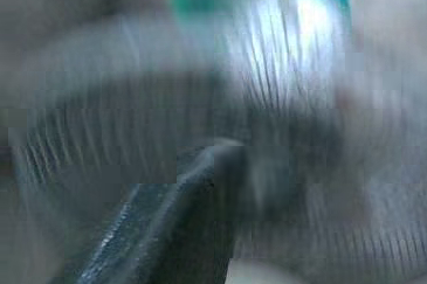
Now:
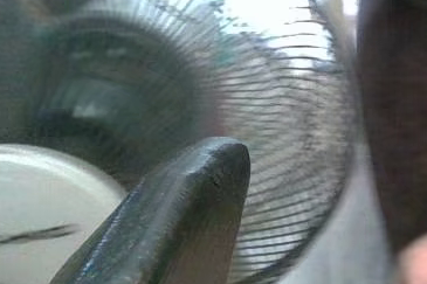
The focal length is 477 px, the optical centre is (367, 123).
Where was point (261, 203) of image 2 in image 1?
[399, 241]
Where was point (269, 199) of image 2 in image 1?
[406, 238]
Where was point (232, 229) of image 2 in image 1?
on the gripper
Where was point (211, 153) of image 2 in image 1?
on the gripper
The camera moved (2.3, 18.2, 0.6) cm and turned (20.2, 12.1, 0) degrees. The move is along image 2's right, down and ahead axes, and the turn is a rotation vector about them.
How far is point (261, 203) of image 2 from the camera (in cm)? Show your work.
Match in image 1: (399, 241)
Lens distortion: small
Without the rotation = (399, 241) rotated by (-20.2, -12.1, 0) degrees = (293, 449)
Shift in y = 449 - 203 = 246 px
Pixels from centre = 449 - 123 = 326 px
Depth = (focal length * move down - pixels from centre * move ahead) / shift = (477 * 18.2 - 326 * 0.6) / 246 = (8681.4 - 195.6) / 246 = 8485.8 / 246 = 34.5 cm
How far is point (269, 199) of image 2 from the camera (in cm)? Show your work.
Match in image 1: (406, 238)
Lens distortion: small
Without the rotation = (406, 238) rotated by (-20.2, -12.1, 0) degrees = (302, 444)
Shift in y = 444 - 199 = 245 px
Pixels from centre = 444 - 123 = 321 px
Depth = (focal length * move down - pixels from centre * move ahead) / shift = (477 * 18.2 - 321 * 0.6) / 245 = (8681.4 - 192.6) / 245 = 8488.8 / 245 = 34.6 cm
